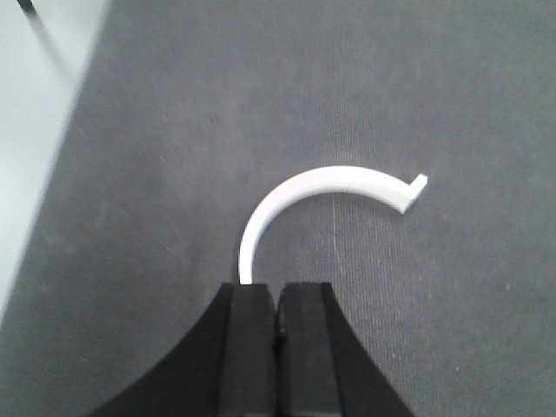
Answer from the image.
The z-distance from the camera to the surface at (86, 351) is 307 mm.
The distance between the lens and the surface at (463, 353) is 322 mm.
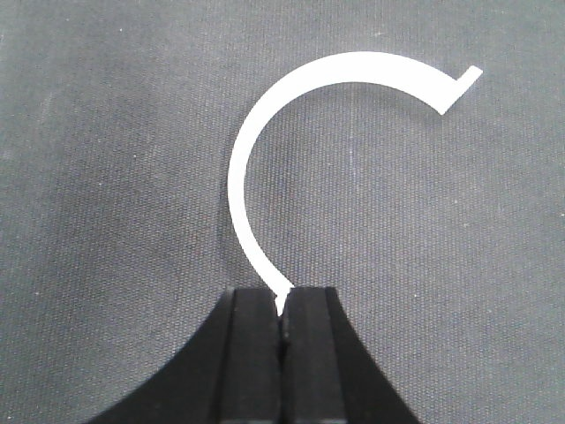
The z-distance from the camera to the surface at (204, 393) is 70 mm.
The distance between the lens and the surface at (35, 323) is 246 mm.
